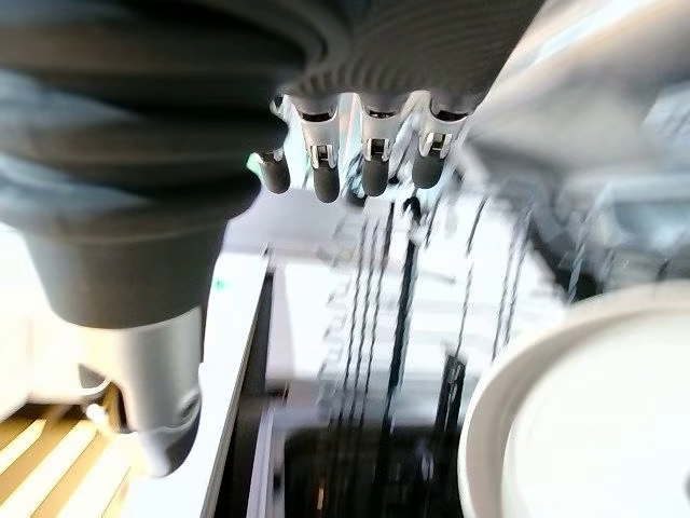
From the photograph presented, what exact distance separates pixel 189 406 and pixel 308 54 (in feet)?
0.263

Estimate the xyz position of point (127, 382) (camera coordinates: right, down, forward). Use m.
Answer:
(-0.042, 0.022, 0.072)

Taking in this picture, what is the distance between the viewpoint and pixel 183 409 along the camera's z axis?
0.083 metres

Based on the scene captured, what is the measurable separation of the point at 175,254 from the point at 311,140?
10.8 cm

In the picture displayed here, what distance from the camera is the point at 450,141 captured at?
140mm

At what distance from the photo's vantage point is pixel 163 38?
0.135ft

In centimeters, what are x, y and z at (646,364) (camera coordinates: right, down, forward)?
(15.7, 4.4, 16.7)

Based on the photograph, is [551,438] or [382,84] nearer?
[382,84]

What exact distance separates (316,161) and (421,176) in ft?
0.165

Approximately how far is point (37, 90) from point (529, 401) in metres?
0.253

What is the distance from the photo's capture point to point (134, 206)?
0.167 feet

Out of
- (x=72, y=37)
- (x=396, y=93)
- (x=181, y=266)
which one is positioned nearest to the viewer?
(x=72, y=37)

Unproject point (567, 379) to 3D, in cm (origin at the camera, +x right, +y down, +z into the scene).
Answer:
(13.7, 5.9, 19.5)

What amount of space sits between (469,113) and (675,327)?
0.483 ft

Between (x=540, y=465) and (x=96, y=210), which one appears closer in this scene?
(x=96, y=210)

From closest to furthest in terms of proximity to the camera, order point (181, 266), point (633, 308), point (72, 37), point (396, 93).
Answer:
point (72, 37), point (181, 266), point (396, 93), point (633, 308)

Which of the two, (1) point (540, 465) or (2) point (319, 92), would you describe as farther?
(1) point (540, 465)

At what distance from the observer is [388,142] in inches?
6.10

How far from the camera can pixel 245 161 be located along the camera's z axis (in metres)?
0.064

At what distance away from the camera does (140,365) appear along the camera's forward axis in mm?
70

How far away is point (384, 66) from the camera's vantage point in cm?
7.2

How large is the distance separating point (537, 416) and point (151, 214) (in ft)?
0.778

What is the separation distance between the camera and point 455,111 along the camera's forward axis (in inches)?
4.31
